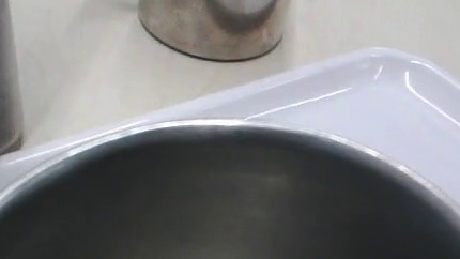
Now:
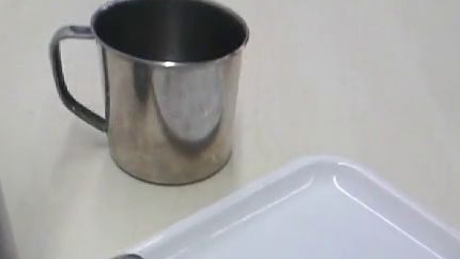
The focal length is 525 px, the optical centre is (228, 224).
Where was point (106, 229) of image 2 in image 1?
[128, 93]
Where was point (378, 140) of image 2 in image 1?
[454, 47]
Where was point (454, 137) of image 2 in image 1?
out of view
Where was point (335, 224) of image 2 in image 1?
[403, 124]
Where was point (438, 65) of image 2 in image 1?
out of view
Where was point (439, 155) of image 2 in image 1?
out of view
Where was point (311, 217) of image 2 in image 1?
[375, 114]
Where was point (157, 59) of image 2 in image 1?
out of view
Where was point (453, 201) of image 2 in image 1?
out of view
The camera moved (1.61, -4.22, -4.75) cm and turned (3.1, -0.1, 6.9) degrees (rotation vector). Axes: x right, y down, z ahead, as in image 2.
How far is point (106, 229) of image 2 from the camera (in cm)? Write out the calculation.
Same point in image 1: (128, 93)
Lens distortion: small
Without the rotation = (128, 93) rotated by (-3.1, 0.1, -6.9) degrees = (117, 135)
Shift in y = 135 − 229 = -94 px
Pixels from centre = 135 − 224 = -89 px
Depth = (focal length × move down − pixels from centre × move ahead) ÷ shift = (525 × (-4.22) − (-89) × (-4.75)) ÷ (-94) = (-2215.5 − 422.75) ÷ (-94) = -2638.25 ÷ (-94) = 28.1 cm
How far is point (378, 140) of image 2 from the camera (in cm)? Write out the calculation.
Same point in image 1: (454, 47)
Lens distortion: small
Without the rotation = (454, 47) rotated by (-3.1, 0.1, -6.9) degrees = (430, 53)
Shift in y = 53 − 140 = -87 px
Pixels from centre = 53 − 224 = -171 px
Depth = (focal length × move down − pixels from centre × move ahead) ÷ shift = (525 × (-4.22) − (-171) × (-4.75)) ÷ (-87) = (-2215.5 − 812.25) ÷ (-87) = -3027.75 ÷ (-87) = 34.8 cm
